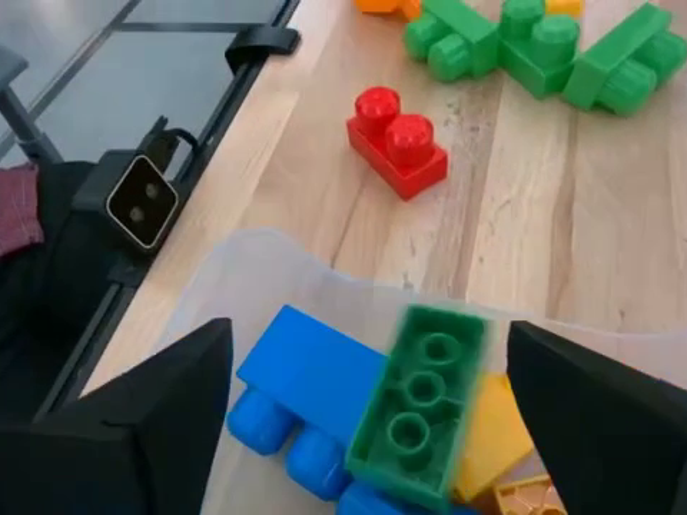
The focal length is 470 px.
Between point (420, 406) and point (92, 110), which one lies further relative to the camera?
point (92, 110)

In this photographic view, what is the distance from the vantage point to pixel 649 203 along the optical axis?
9.60 inches

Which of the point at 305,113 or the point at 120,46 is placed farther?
the point at 120,46

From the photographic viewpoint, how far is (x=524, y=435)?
0.531ft

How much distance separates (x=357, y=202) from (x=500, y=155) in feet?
0.29

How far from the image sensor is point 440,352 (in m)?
0.16

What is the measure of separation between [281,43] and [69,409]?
14.07 inches

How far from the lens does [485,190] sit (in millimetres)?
266

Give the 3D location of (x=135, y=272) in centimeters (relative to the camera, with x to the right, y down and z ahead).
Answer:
(-12.6, 0.9, 27.5)

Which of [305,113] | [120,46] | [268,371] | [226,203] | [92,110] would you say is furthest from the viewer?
[120,46]

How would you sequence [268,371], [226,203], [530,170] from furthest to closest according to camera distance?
[226,203], [530,170], [268,371]

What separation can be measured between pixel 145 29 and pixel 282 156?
2.16 metres

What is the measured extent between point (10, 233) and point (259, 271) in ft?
1.49

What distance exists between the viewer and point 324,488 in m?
0.17

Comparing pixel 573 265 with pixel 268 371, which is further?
pixel 573 265

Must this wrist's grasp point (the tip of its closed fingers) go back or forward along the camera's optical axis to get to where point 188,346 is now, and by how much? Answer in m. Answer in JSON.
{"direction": "back", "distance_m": 0.022}

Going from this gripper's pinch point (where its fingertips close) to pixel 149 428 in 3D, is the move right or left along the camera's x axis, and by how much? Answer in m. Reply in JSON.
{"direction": "left", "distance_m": 0.035}

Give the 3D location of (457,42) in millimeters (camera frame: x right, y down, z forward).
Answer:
(73, -138, 298)

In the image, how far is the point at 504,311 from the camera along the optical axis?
0.23m

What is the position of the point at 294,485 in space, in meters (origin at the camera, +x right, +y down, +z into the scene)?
(-0.022, 0.099, 0.199)

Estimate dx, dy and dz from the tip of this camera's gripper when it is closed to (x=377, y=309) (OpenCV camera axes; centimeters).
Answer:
(1.0, 0.8, 12.9)

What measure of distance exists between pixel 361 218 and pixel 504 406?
13.7 centimetres

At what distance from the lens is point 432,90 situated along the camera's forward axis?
317mm

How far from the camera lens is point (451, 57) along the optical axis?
11.77 inches

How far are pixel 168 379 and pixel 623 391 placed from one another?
71 mm

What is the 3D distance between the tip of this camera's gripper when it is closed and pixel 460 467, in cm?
8.1

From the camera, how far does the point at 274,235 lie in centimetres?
27.5
